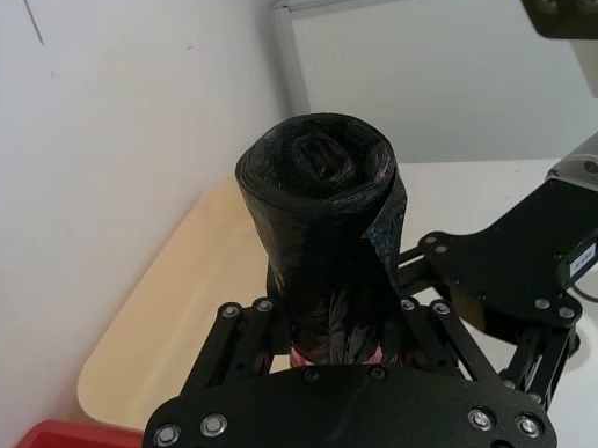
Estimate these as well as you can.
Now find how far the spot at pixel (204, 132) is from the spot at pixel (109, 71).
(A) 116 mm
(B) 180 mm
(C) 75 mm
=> B
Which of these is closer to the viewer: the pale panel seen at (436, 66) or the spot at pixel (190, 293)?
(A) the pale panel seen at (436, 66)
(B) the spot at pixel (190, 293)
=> B
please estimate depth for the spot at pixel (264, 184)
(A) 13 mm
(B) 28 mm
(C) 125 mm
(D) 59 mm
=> C
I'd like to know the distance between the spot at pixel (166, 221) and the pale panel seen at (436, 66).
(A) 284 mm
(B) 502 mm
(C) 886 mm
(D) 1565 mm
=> B
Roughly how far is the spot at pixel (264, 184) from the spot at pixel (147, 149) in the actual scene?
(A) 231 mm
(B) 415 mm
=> B
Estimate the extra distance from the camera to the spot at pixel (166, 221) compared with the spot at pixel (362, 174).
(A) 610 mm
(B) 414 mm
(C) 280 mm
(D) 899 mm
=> B
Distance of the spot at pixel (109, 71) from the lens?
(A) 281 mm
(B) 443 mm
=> B
